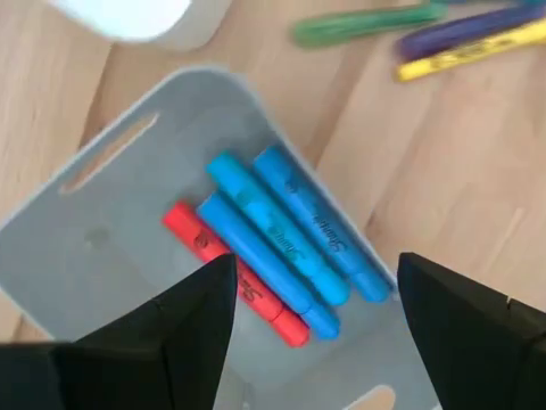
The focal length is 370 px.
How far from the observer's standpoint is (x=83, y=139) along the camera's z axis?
22.9 centimetres

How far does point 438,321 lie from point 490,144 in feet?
0.618

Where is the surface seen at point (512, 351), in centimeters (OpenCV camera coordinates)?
(4.0, 2.5, 6.0)

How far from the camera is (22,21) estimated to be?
21.5 cm

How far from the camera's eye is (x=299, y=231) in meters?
0.222

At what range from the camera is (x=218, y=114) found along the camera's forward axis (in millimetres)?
222

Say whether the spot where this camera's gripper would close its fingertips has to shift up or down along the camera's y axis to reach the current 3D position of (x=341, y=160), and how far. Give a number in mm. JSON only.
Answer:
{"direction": "up", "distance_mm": 48}

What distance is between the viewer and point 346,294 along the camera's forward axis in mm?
230

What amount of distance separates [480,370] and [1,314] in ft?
0.972

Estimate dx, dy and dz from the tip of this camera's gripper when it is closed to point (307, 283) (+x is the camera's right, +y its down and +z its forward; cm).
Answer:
(0.8, 3.0, 12.7)

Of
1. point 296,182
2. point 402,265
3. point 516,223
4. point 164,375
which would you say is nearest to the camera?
point 164,375

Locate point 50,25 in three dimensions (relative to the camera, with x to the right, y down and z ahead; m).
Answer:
(-0.127, -0.103, 0.215)

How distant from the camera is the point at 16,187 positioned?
0.775ft

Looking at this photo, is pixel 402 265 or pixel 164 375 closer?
pixel 164 375

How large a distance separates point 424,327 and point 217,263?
0.055m

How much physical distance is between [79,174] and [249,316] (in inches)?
5.56

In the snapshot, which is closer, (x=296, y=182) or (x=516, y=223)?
(x=296, y=182)

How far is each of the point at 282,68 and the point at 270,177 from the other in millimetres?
65

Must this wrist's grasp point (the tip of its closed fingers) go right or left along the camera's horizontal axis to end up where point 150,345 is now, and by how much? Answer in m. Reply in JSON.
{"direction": "left", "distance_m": 0.033}

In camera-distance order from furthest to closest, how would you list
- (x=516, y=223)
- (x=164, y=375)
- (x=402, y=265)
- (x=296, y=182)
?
(x=516, y=223) → (x=296, y=182) → (x=402, y=265) → (x=164, y=375)

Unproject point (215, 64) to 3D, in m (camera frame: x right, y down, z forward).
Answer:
(-0.034, -0.083, 0.218)

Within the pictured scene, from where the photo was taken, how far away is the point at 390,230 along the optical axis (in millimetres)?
241

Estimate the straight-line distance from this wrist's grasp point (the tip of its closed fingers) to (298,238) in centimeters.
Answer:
11.1

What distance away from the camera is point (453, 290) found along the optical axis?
0.078 meters

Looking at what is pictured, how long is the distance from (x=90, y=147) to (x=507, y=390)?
0.158 m

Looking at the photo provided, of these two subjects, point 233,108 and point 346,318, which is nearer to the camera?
point 233,108

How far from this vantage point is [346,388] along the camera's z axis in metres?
0.221
